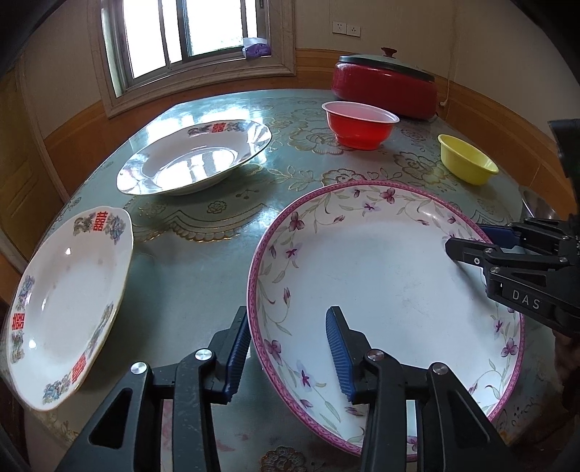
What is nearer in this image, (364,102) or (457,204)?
(457,204)

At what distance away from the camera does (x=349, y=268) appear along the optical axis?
0.153 metres

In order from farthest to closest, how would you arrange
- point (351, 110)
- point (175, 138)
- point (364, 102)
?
point (364, 102)
point (351, 110)
point (175, 138)

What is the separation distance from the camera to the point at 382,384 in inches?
2.38

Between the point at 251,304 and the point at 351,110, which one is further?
the point at 351,110

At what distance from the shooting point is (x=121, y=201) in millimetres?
238

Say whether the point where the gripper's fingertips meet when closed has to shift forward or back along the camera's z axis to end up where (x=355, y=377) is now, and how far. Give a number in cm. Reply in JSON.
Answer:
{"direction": "back", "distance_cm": 6.1}

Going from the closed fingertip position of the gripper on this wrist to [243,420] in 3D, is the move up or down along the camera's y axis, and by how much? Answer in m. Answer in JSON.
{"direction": "down", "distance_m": 0.060}

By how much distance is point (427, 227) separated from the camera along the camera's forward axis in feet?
0.559

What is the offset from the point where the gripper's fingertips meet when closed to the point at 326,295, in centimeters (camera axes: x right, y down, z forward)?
(2.5, -0.8, 1.0)

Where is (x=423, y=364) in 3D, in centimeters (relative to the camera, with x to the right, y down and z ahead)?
(8.2, 6.8, 10.5)

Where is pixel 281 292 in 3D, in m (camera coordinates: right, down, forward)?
(-0.004, 0.025, 0.137)

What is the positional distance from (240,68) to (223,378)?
1493 millimetres

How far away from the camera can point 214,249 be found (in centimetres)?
17.7

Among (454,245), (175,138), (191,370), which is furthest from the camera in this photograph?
(175,138)

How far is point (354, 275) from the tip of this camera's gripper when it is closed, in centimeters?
5.3

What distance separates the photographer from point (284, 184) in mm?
233

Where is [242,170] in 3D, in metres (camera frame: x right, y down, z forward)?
(-0.056, -0.101, 0.256)

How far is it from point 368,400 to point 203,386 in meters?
0.058

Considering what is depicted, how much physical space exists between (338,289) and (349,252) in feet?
0.108

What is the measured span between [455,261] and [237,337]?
17.6cm

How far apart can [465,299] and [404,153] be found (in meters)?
0.263

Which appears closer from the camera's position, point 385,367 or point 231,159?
point 385,367

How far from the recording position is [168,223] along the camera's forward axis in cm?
20.1

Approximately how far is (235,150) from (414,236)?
0.238 m

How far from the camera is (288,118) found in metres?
0.395

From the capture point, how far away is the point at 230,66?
3.156 feet
